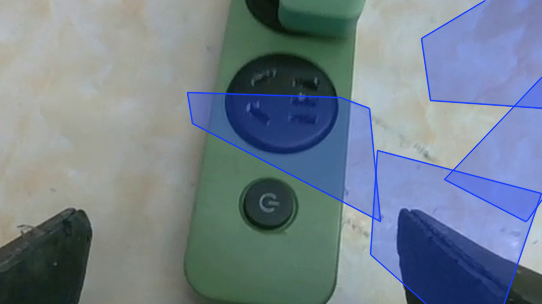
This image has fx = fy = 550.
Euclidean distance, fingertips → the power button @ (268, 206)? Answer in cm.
1.7 centimetres
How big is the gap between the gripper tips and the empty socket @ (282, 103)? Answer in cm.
4.6 centimetres
